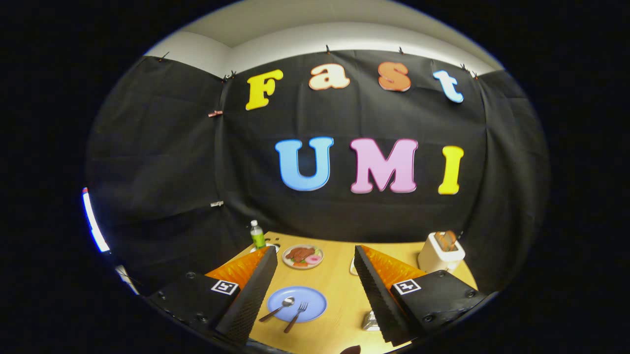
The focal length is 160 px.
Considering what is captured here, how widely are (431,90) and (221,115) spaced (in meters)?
1.526

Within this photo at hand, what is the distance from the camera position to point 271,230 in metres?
1.066

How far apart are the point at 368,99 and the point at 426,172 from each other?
21.84 inches

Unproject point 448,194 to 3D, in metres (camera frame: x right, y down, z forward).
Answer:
(0.728, 0.071, 0.695)

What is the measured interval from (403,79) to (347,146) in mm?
607

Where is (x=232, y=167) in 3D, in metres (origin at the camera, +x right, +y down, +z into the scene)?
(-0.645, -0.137, 1.073)

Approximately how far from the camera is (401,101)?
68.7 centimetres

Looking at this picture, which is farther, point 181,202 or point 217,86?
point 217,86

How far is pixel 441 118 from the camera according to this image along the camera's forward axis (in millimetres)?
632

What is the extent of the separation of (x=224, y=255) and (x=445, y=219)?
5.049ft

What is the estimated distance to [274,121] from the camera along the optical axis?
36.33 inches

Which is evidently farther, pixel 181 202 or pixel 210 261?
pixel 210 261

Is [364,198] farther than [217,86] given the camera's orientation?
No

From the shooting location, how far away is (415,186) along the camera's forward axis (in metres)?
0.753

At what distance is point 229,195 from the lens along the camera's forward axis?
42.21 inches

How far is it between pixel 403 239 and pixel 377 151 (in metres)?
0.611

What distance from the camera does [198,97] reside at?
81.6 cm

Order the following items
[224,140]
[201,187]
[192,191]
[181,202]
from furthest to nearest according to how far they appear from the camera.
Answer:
[224,140], [201,187], [192,191], [181,202]

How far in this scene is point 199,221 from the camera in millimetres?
843

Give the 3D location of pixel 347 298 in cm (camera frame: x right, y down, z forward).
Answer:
(9.8, 46.0, 41.5)

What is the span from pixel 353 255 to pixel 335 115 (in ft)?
2.778

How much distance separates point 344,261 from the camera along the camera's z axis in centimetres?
66.8

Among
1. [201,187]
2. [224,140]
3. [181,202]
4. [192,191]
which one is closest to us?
[181,202]
